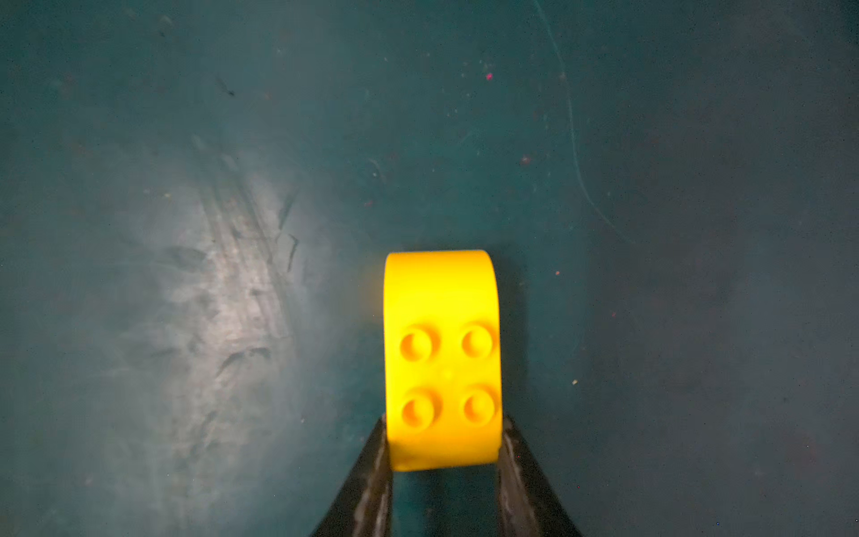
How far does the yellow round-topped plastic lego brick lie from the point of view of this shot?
8.4 cm

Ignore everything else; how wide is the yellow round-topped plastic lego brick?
3.2 cm

